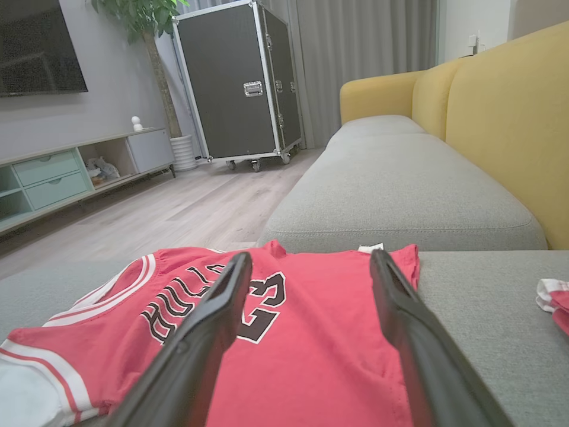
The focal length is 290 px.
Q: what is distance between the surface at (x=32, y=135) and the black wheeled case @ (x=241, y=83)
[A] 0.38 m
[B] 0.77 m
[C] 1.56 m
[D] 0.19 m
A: [C] 1.56 m
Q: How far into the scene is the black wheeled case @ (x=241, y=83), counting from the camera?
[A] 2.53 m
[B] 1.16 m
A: [A] 2.53 m
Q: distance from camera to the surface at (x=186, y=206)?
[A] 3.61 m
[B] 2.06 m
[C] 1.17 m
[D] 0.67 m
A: [B] 2.06 m
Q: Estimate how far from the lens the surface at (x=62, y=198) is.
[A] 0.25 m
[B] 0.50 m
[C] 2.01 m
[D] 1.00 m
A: [C] 2.01 m
